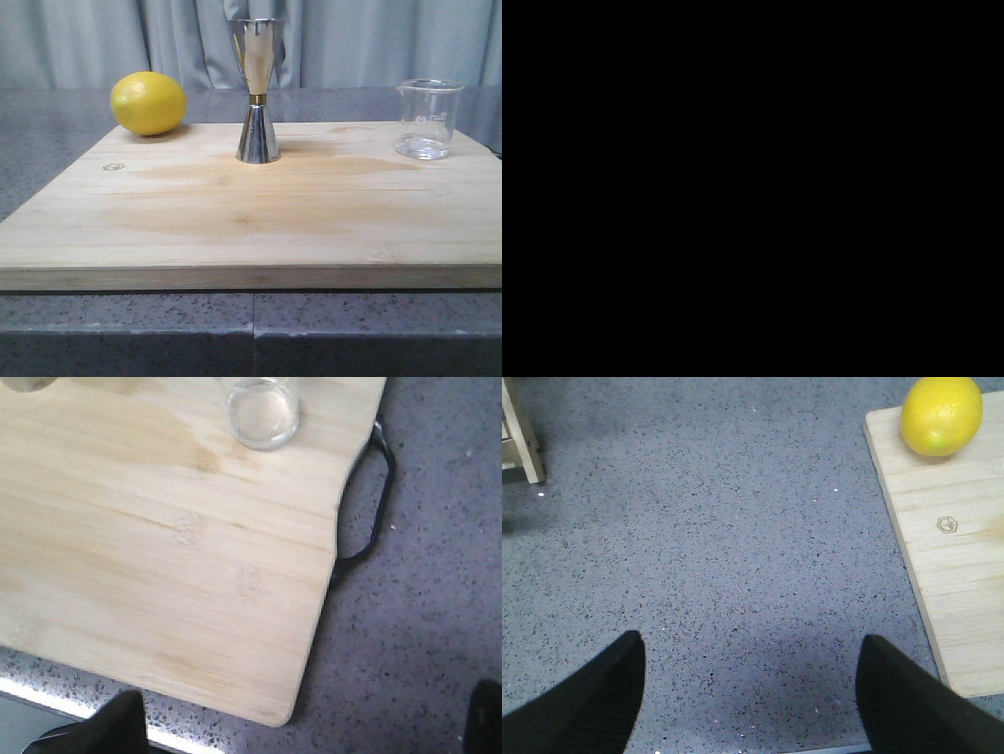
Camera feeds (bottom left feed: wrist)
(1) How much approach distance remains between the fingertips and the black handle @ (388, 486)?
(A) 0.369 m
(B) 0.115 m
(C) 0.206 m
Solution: (C)
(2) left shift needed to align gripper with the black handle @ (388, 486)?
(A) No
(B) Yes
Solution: (A)
